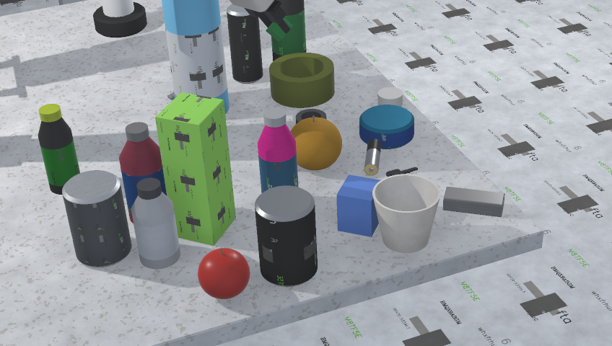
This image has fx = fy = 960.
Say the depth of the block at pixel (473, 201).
1.32 m
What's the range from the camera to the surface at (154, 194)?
1.21 m
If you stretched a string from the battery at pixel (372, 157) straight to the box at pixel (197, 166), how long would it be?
0.31 m
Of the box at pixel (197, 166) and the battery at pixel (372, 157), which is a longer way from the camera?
the battery
